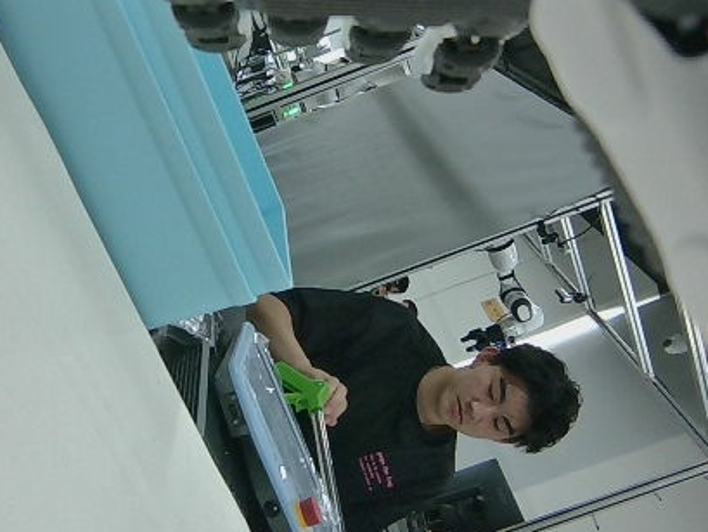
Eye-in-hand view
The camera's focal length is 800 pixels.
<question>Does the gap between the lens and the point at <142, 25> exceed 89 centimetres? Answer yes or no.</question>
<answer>No.</answer>
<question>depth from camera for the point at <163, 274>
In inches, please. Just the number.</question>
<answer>24.5</answer>
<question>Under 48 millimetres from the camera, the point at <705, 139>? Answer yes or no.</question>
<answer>No.</answer>
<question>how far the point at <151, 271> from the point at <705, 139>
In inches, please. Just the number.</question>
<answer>22.3</answer>
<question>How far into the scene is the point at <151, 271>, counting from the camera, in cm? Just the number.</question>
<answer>62.0</answer>
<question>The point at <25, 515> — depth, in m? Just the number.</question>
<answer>0.369</answer>
